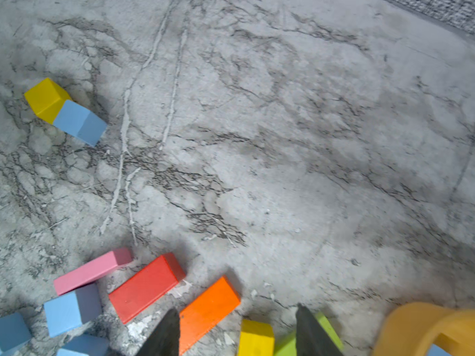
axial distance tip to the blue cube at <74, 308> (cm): 7.7
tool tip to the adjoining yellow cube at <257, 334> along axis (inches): 2.6
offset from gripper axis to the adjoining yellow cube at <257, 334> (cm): right: 1.5, then down: 10.5
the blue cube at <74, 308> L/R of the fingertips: left
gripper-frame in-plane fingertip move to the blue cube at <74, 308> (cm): left: 14.8, then down: 9.1
